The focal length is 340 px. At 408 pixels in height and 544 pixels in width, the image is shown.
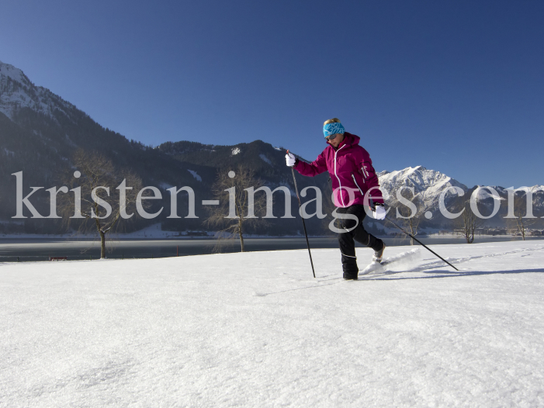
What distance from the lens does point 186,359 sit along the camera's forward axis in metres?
1.32

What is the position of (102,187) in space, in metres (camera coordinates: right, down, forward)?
(-10.47, -1.02, 21.37)

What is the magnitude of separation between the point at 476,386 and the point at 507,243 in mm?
10810

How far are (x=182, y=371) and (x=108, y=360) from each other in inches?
13.8

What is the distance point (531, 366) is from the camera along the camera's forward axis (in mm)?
1084

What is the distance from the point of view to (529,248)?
692 centimetres

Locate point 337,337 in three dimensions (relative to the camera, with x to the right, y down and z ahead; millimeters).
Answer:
(290, 588, 1479)

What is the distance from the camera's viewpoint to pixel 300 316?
6.05 feet

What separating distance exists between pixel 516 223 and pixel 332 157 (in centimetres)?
4485

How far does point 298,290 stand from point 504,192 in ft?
191

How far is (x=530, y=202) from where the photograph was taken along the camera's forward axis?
103ft

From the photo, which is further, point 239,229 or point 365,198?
point 239,229

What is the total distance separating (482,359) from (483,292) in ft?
4.26

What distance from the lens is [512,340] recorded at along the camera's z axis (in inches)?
51.1

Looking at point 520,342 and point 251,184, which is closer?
point 520,342

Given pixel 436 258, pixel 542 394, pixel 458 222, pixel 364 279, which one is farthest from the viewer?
pixel 458 222

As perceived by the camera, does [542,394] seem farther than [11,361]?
No

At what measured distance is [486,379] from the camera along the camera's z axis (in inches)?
40.0

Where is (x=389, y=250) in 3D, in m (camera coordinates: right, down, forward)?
(2.56, 1.00, 7.20)

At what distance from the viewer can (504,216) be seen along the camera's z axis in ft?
118

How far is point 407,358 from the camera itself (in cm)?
120

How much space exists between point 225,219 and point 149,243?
58873mm

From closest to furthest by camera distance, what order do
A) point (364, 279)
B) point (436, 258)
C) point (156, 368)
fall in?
point (156, 368)
point (364, 279)
point (436, 258)
